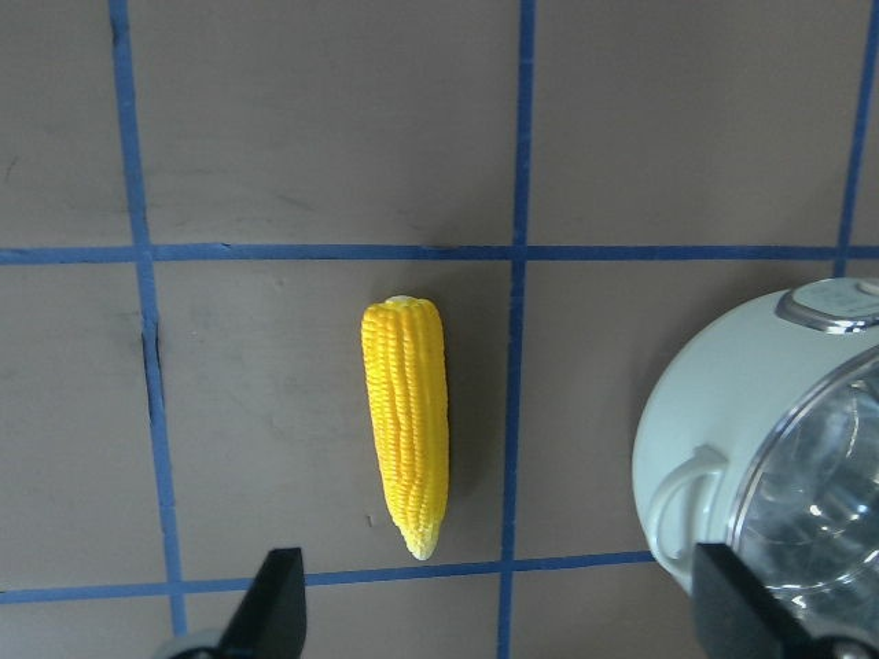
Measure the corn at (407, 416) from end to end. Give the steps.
Actual size ≈ 18.3 cm
Opposite edges: (399, 296), (418, 558)
Size in pixels = √((418 - 399)² + (558 - 296)²) = 263 px
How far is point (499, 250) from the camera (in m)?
0.433
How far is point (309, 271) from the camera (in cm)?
41.8
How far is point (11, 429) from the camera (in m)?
0.413
